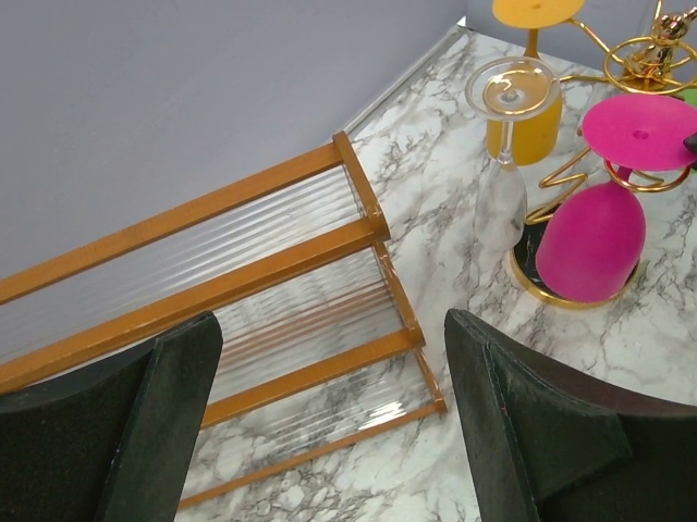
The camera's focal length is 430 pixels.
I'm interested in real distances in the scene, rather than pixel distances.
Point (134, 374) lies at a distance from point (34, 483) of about 29 millimetres.
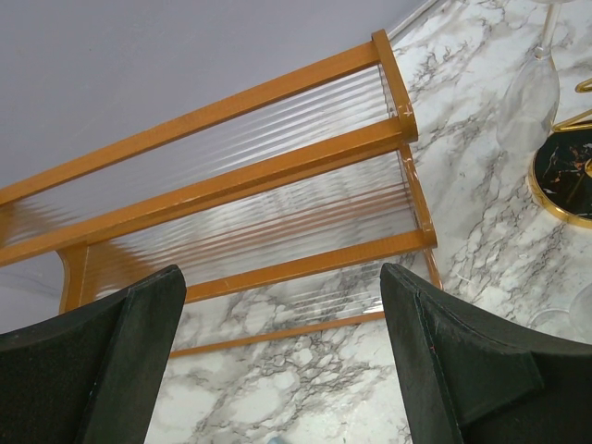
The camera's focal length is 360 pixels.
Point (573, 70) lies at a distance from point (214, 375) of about 718 millimetres.
